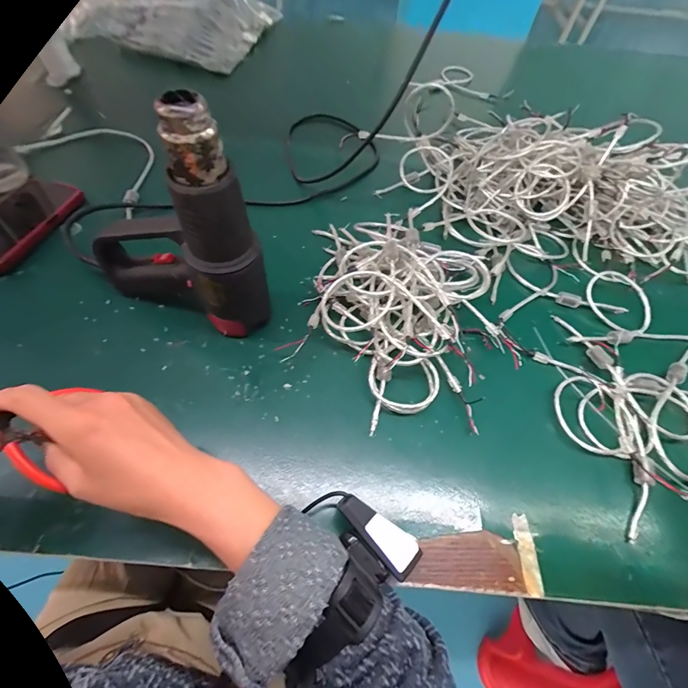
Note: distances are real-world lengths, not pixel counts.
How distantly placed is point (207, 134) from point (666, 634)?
28.58 inches

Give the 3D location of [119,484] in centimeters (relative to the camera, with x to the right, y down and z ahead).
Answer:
(-13.2, 8.2, 20.4)

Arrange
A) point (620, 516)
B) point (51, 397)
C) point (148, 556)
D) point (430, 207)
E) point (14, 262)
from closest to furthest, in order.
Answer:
point (51, 397)
point (148, 556)
point (620, 516)
point (14, 262)
point (430, 207)

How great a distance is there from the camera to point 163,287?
38.8 centimetres

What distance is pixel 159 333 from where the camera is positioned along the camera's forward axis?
1.266 ft

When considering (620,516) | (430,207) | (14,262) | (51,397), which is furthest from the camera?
(430,207)

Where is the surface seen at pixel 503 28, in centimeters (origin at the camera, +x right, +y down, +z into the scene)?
(59.2, -117.4, 129.3)

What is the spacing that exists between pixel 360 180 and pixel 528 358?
0.371 m

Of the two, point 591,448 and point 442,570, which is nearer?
point 442,570

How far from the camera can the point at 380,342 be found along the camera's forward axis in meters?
0.396

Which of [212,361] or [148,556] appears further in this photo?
[212,361]

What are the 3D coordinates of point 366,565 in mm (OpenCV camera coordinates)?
(17, 165, 259)

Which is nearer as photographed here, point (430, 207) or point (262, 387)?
point (262, 387)

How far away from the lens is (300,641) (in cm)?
20.2

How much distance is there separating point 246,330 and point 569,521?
39.0 centimetres

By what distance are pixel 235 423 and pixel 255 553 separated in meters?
0.149

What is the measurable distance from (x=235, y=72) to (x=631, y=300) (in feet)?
2.810

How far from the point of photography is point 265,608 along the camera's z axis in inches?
8.11

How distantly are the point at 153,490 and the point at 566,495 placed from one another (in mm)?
380

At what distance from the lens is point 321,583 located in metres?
0.215

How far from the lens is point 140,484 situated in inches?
7.98

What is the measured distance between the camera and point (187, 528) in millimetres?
219

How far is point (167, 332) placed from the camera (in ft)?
1.281
